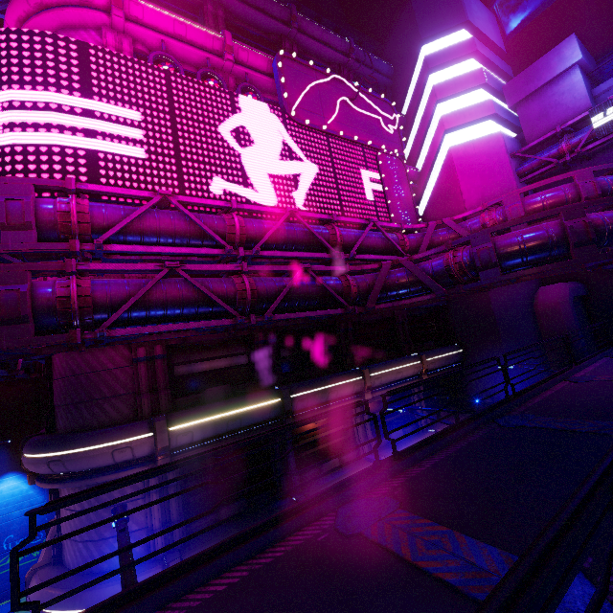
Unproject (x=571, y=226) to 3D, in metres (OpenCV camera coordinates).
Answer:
(9.30, -2.81, 10.77)

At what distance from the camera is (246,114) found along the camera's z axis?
14953mm

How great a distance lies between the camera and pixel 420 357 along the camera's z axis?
19188 mm

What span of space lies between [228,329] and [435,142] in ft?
68.5

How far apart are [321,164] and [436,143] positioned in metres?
11.2

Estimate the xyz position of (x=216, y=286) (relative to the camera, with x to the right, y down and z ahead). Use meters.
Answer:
(-3.10, -0.68, 10.59)

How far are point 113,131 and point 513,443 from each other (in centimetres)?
1550

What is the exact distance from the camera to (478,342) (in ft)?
69.0

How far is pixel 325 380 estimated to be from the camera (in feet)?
49.6

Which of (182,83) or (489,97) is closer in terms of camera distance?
(182,83)

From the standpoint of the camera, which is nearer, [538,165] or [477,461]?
[477,461]

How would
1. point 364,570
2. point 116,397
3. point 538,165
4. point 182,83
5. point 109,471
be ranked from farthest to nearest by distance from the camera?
point 538,165 > point 182,83 > point 116,397 > point 109,471 > point 364,570

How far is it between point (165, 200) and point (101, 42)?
382 inches

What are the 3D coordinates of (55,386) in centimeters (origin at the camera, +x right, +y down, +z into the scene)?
(-994, 316, 1212)

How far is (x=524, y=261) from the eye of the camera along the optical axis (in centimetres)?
1175

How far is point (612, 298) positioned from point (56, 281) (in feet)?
81.3

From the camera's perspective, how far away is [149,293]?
9359mm

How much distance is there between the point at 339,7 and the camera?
161 ft

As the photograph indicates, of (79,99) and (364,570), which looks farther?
(79,99)

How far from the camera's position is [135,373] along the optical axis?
11.6m

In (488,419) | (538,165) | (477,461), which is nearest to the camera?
(477,461)

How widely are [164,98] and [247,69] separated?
22.1 ft

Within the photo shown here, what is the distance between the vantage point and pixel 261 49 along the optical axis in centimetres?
1928
